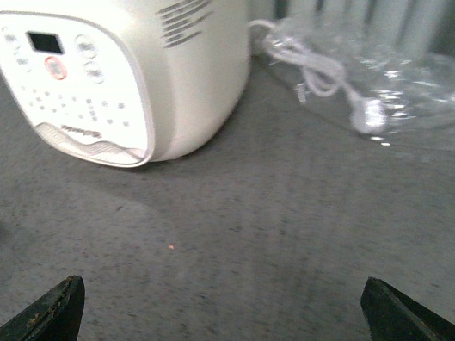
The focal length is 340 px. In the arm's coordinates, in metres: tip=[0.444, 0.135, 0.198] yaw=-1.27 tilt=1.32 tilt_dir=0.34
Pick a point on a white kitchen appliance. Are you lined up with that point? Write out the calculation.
White kitchen appliance: at (121, 82)
Spot straight below the gripper: below the image
Offset right in the image: about -0.060 m
Offset up in the image: about 0.187 m
Image right, in the arm's axes = (cos(yaw), sin(yaw)) = (cos(-1.27), sin(-1.27)) = (0.296, -0.955)
Image up, in the arm's axes = (-sin(yaw), cos(yaw)) = (0.955, 0.296)
Move = offset right * image right + offset up * image up = -0.060 * (0.296, -0.955) + 0.187 * (0.955, 0.296) = (0.161, 0.113) m
Target = tip + move = (0.444, 0.135) + (0.161, 0.113) = (0.605, 0.248) m
Distance to move = sqrt(0.161^2 + 0.113^2) = 0.197 m
Lined up (within 0.02 m)? 0.197 >= 0.02, so no
